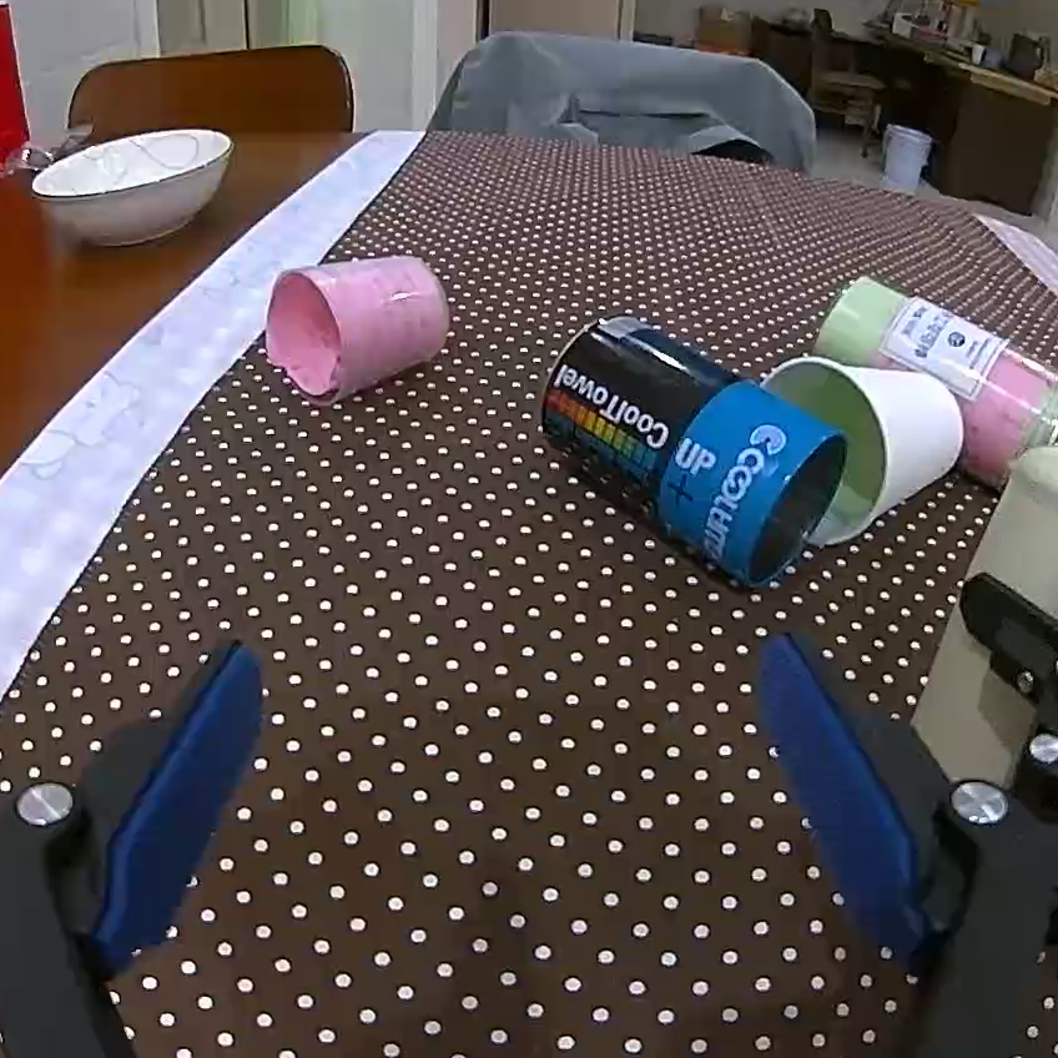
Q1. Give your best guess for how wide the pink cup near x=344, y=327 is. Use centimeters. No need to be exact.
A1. 6 cm

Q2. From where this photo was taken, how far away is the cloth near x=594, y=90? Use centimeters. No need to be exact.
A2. 94 cm

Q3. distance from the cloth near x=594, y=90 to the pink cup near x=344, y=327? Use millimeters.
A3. 767 mm

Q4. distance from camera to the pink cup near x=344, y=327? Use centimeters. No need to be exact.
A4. 33 cm

